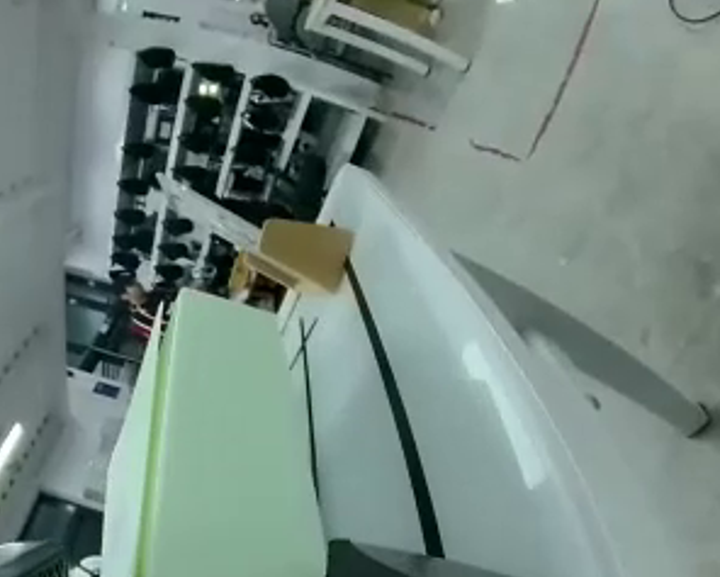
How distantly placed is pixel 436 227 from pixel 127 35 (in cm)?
286.3

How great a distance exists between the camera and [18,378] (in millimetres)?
2809

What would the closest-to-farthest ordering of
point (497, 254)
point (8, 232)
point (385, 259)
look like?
point (385, 259), point (497, 254), point (8, 232)

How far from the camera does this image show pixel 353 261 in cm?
25.8

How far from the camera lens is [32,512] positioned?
2928mm

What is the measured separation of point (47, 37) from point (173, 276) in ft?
8.20

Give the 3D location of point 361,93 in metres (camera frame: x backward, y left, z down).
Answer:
(-3.021, -0.090, -1.561)

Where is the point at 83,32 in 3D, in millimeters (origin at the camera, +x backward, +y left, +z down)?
(-2312, 2030, -2355)

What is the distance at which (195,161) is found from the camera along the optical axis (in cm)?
268.5

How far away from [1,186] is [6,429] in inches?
110.69

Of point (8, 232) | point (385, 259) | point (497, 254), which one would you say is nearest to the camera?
point (385, 259)

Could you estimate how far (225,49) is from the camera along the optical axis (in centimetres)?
264.9

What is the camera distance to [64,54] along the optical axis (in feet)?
7.73

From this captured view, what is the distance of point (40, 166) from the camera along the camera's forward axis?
267.1cm

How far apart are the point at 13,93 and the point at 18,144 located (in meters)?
0.47

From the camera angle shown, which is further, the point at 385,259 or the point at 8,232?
the point at 8,232

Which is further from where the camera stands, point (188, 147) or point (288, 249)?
point (188, 147)

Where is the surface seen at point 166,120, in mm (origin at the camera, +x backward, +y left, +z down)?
(-2522, 1360, -1371)

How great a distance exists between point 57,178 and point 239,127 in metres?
2.03

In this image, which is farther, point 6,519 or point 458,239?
point 6,519

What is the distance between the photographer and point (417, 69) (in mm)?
2261

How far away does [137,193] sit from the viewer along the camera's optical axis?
257.5 cm

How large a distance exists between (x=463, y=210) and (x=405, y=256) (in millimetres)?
1550
